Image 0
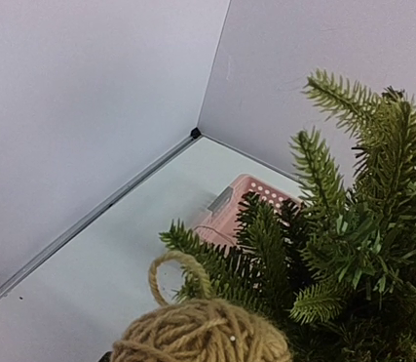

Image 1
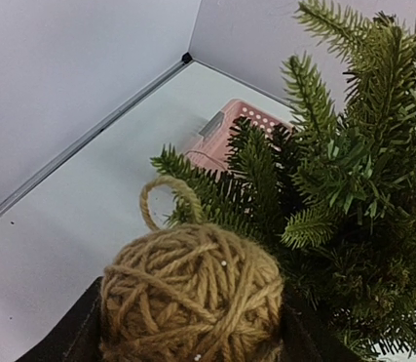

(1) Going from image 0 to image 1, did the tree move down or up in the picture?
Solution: up
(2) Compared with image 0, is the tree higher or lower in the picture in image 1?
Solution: higher
